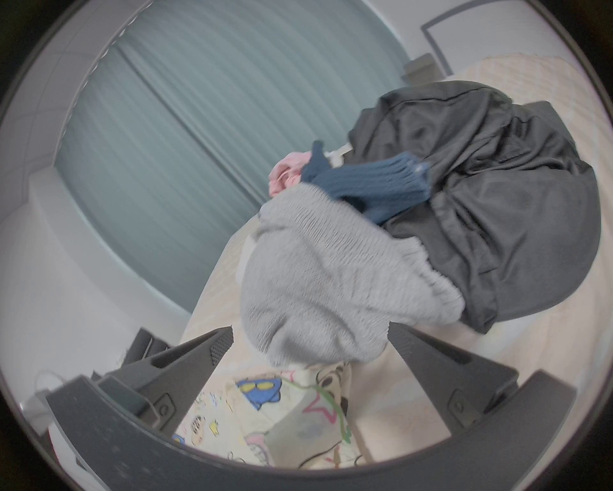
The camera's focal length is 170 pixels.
* **farther from viewpoint point (224, 296) vs point (307, 291):** point (224, 296)
* **camera-to-point (196, 226) distance:** 126.2 cm
* **nearest to cam (point (448, 289)|point (203, 329)):** point (448, 289)
